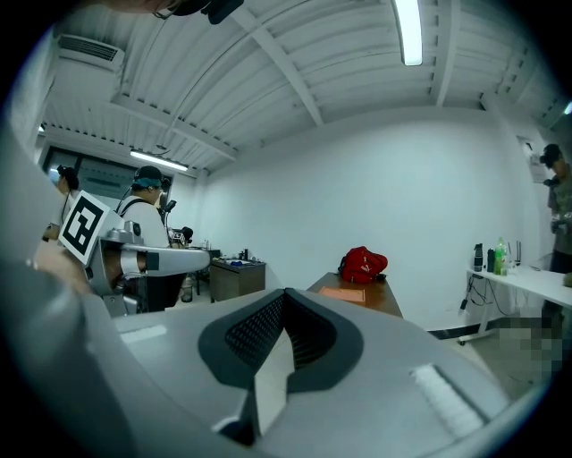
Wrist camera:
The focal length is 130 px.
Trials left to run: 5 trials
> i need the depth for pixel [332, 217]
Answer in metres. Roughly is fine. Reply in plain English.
Measured from the camera, pixel [332, 217] is 1.4 m away.
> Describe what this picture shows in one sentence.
A wide-angle view from a gripper shows a white-walled room with tables, a red bag, people in caps and a second device carrying a black-and-white square marker.
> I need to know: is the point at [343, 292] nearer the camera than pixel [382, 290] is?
yes
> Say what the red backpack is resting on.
The red backpack is on a brown table by the white wall.
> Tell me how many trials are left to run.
There are 5 trials left to run.
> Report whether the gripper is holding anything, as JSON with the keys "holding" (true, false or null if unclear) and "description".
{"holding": null, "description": "a thin pale strip is visible between the dark textured fingers, but it is unclear whether it is a held object or part of the gripper"}
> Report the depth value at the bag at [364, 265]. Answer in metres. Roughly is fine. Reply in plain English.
Relative to the camera, the bag at [364, 265] sits at a depth of 1.0 m.
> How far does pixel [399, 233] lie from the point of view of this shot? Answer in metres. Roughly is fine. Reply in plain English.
As far as I can tell, pixel [399, 233] is 1.1 m from the camera.
